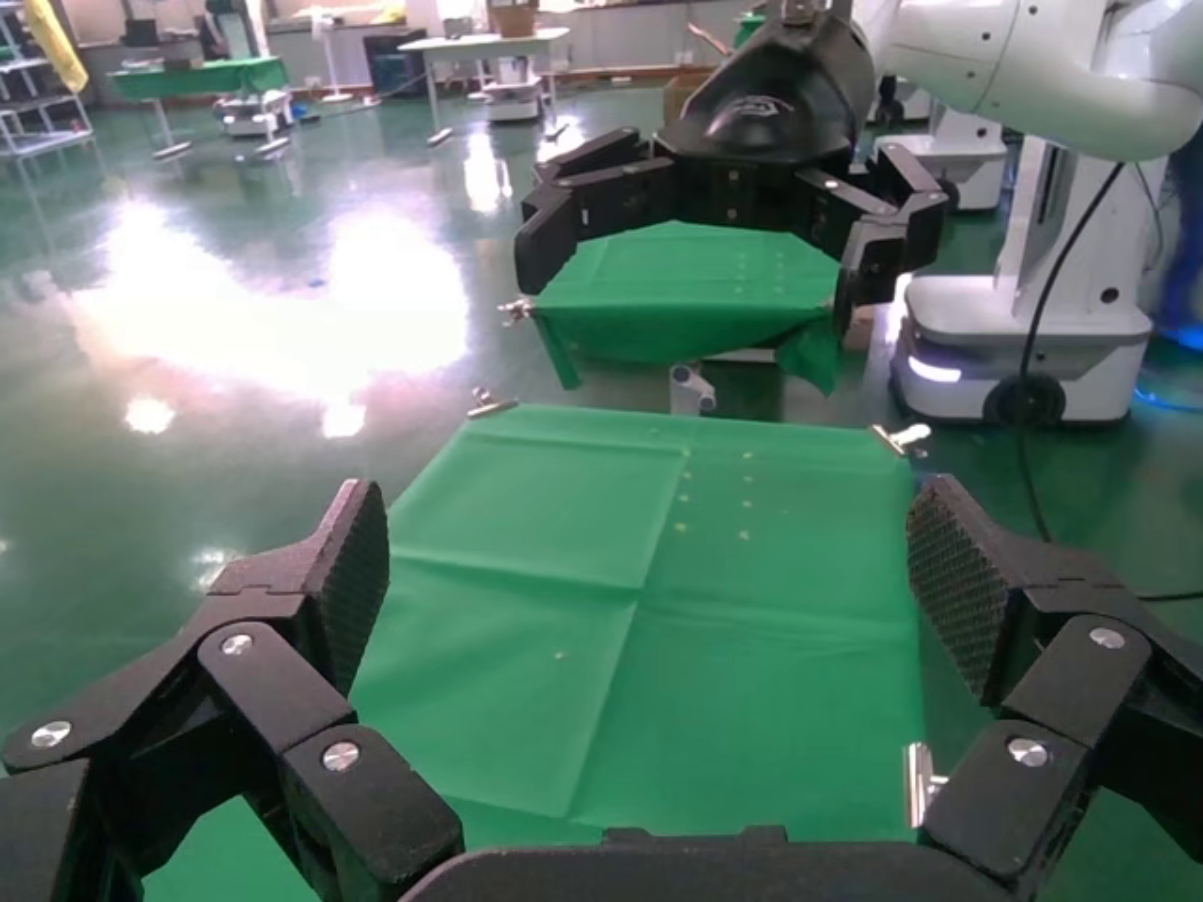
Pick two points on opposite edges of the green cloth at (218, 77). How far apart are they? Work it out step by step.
True span ≈ 120.6 cm
Edge pixels: (118, 85), (285, 73)
Apparent span = sqrt((285 - 118)^2 + (85 - 73)^2) = 167 px
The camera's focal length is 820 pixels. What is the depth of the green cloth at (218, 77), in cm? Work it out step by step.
Distance from the camera = focal length * true span / apparent span = 820 * 120.6 / 167 = 592.2 cm
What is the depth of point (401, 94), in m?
6.751
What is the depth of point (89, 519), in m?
2.094
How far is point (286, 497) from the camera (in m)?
2.169
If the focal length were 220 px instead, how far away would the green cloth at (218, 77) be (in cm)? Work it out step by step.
Distance from the camera = focal length * true span / apparent span = 220 * 120.6 / 167 = 158.9 cm
